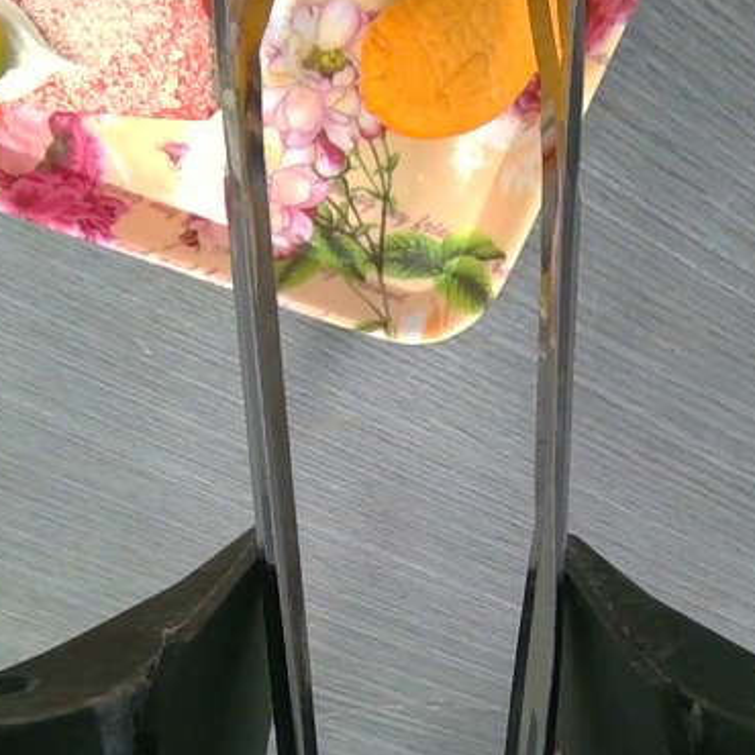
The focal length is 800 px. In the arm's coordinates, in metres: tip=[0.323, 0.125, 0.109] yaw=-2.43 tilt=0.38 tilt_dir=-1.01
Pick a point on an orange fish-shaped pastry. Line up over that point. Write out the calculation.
Orange fish-shaped pastry: pixel (451, 47)
Where the gripper would land: (401, 352)
Gap right in the picture ≈ 0.011 m
Gap up in the picture ≈ 0.080 m
Picture right, in the arm's axes = (cos(yaw), sin(yaw)) = (cos(-2.43), sin(-2.43)) = (-0.757, -0.653)
Picture up, in the arm's axes = (-sin(yaw), cos(yaw)) = (0.653, -0.757)
Move = gap right * picture right + gap up * picture up = 0.011 * (-0.757, -0.653) + 0.080 * (0.653, -0.757) = (0.044, -0.068) m
Target = tip + move = (0.323, 0.125) + (0.044, -0.068) = (0.367, 0.057) m
Length of the move = sqrt(0.044^2 + (-0.068)^2) = 0.081 m
Lined up before the move (within 0.02 m)? 0.081 >= 0.02, so no
